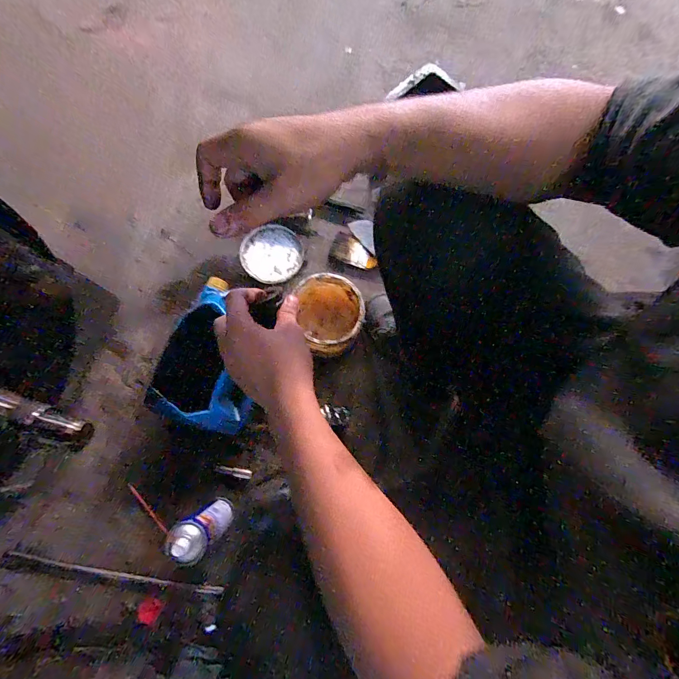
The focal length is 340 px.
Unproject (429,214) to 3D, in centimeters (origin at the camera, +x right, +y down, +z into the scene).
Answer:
(9.6, -13.6, 37.2)

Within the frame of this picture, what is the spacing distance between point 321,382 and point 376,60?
968mm

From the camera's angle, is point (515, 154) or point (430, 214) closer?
point (515, 154)

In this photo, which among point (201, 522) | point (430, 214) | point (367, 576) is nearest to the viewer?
point (367, 576)

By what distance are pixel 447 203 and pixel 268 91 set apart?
105.4 centimetres

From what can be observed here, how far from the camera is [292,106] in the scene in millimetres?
1138

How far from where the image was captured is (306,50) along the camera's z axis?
1.042m

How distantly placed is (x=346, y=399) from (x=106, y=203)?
80.3 cm

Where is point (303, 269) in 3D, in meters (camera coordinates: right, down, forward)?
(-0.094, -0.175, 0.848)

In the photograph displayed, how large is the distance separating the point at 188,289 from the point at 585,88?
76.2 cm

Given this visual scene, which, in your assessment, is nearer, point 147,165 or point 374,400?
point 374,400

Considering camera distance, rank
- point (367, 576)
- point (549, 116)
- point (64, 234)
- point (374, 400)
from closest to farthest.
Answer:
point (367, 576) → point (549, 116) → point (374, 400) → point (64, 234)

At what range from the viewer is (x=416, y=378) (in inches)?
18.22

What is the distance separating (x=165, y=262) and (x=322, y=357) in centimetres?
47.2

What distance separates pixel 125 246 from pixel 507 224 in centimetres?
87.8

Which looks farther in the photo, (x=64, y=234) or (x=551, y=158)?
(x=64, y=234)

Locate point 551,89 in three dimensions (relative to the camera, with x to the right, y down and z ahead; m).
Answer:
(0.171, -0.203, 0.280)

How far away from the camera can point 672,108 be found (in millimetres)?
239

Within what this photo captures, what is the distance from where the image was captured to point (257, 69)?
1.052 metres

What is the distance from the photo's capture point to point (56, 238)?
0.817 meters

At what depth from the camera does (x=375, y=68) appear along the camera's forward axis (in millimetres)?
1019

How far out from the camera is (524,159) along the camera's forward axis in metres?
0.310

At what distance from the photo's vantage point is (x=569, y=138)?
0.291m
